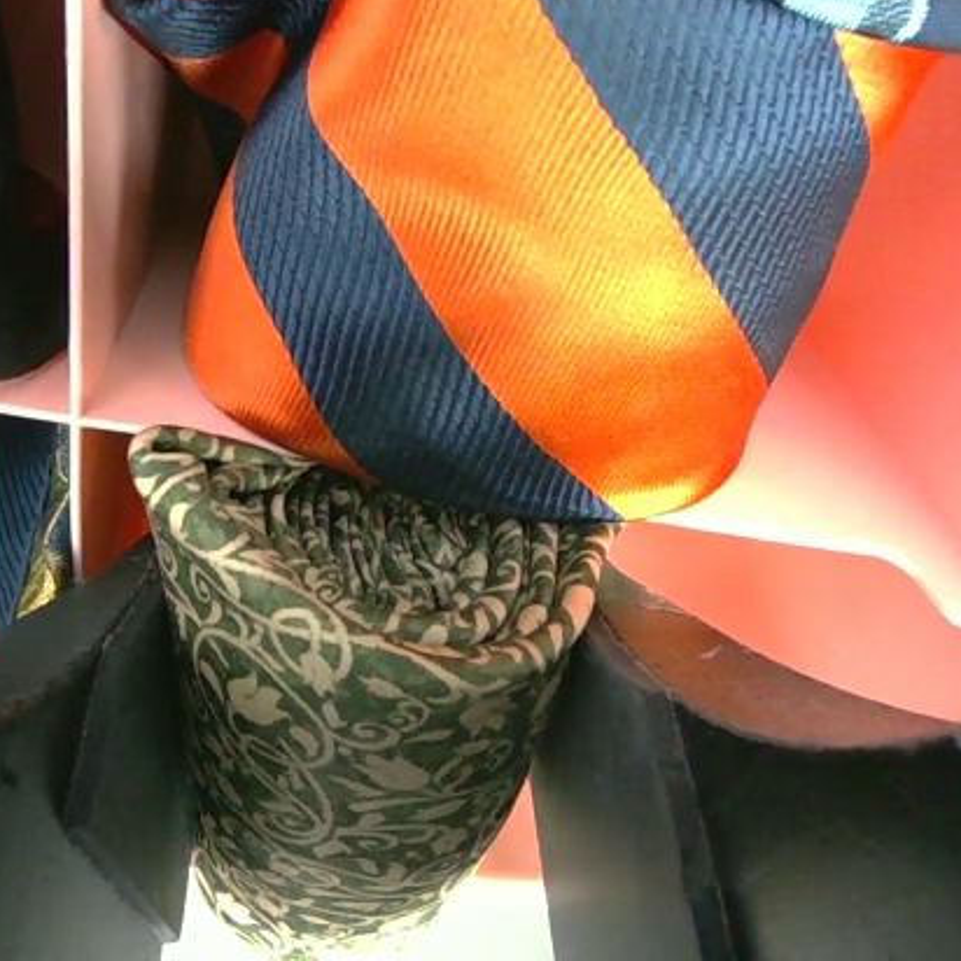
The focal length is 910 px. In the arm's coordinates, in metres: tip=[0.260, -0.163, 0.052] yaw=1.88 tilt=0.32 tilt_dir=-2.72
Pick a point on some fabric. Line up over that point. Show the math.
Fabric: at (376, 635)
Going straight down, the gripper lands at: (365, 519)
Error right in the image: about 0.005 m
Error up in the image: about 0.034 m (as if seen from straight overhead; perspective puts the point's pixel below the landing spot)
Image right, in the arm's axes = (cos(yaw), sin(yaw)) = (cos(1.88), sin(1.88)) = (-0.304, 0.953)
Image up, in the arm's axes = (-sin(yaw), cos(yaw)) = (-0.953, -0.304)
Move = error right * image right + error up * image up = 0.005 * (-0.304, 0.953) + 0.034 * (-0.953, -0.304) = (-0.034, -0.006) m
New position = tip + move = (0.260, -0.163) + (-0.034, -0.006) = (0.226, -0.169) m
Length of the move = sqrt((-0.034)^2 + (-0.006)^2) = 0.035 m
Lined up before moving (within 0.02 m)? 0.035 >= 0.02, so no
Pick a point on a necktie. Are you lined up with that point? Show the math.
Necktie: at (542, 185)
Going straight down, the gripper lands at: (365, 519)
Error right in the image: about 0.019 m
Error up in the image: about 0.069 m
Image right, in the arm's axes = (cos(yaw), sin(yaw)) = (cos(1.88), sin(1.88)) = (-0.304, 0.953)
Image up, in the arm's axes = (-sin(yaw), cos(yaw)) = (-0.953, -0.304)
Move = error right * image right + error up * image up = 0.019 * (-0.304, 0.953) + 0.069 * (-0.953, -0.304) = (-0.072, -0.003) m
New position = tip + move = (0.260, -0.163) + (-0.072, -0.003) = (0.188, -0.166) m
Length of the move = sqrt((-0.072)^2 + (-0.003)^2) = 0.072 m
Lined up (within 0.02 m)? 0.072 >= 0.02, so no
